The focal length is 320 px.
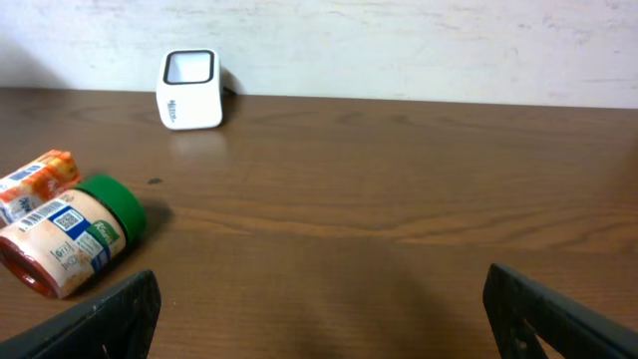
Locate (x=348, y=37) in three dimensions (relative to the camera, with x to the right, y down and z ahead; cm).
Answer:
(5.1, -22.2, 51.0)

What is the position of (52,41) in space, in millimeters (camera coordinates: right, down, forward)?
(-449, -233, 546)

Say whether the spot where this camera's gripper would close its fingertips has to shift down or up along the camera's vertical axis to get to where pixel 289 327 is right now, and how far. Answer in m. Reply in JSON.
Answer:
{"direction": "down", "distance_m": 0.074}

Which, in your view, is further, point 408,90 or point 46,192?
point 408,90

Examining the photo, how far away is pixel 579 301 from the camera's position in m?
0.254

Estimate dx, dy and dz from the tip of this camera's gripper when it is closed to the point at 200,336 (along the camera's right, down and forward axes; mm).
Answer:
(-82, 78, 134)

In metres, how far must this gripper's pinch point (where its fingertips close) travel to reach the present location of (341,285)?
0.178

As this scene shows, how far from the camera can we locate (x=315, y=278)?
0.882ft

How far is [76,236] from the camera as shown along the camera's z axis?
233mm

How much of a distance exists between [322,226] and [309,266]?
5.0 cm

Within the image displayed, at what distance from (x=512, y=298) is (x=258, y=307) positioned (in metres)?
0.201

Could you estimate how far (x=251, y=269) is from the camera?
27.5 cm

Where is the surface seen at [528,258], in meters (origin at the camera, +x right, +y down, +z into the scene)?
(0.191, 0.072, 0.287)

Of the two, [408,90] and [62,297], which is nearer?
[62,297]

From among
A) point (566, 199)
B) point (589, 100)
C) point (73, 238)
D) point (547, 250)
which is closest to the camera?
point (73, 238)

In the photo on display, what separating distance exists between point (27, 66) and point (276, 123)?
1.574 ft

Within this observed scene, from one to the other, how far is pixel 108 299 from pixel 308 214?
0.262 meters

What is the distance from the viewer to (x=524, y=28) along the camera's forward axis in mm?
486

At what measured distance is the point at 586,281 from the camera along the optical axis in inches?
10.58

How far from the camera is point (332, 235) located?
0.308 metres

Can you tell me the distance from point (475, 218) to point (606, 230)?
12.7 cm

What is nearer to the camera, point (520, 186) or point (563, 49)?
point (520, 186)

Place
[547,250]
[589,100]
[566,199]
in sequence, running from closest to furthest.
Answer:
[547,250] < [566,199] < [589,100]

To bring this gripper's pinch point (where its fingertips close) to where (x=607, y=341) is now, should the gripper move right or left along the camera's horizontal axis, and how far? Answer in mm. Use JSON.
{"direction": "right", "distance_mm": 53}

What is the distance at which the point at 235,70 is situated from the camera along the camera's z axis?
55.4 cm

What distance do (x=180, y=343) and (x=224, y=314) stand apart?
34mm

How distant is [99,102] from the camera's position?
55.4cm
